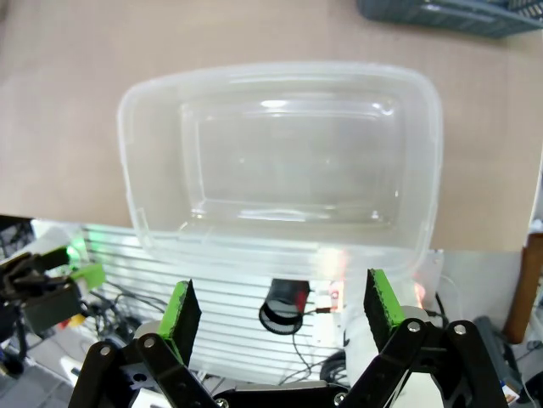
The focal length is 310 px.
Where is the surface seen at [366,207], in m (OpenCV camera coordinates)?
(0.126, -0.004, 0.401)

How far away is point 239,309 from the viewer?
66.3 cm

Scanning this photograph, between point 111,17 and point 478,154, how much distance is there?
586mm

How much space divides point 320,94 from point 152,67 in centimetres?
24.6

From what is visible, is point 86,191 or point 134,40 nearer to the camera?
point 134,40

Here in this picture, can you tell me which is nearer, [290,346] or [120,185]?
[120,185]

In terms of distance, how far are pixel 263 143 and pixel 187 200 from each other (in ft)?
0.461

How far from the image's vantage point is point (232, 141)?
16.13 inches

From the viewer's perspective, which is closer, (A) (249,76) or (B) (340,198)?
(A) (249,76)

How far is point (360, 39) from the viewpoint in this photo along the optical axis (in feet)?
1.099

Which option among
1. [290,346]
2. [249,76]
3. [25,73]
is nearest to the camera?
[249,76]

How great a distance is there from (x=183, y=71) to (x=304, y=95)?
17.1cm

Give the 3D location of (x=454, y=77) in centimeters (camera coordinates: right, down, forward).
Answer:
(23.5, -17.0, 32.3)

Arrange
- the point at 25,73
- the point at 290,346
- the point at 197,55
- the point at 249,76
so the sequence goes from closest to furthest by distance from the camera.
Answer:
1. the point at 249,76
2. the point at 197,55
3. the point at 25,73
4. the point at 290,346

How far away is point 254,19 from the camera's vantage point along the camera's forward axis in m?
0.351

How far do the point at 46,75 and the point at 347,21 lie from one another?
53.4 centimetres

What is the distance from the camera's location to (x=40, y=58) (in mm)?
426

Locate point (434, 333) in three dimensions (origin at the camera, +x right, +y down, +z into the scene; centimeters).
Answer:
(6.1, 4.6, 9.8)

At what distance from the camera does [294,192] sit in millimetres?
415

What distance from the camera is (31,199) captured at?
0.532 metres

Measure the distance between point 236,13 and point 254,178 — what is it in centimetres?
22.9

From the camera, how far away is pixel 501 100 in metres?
0.315

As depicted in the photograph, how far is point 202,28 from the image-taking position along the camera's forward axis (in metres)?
0.366
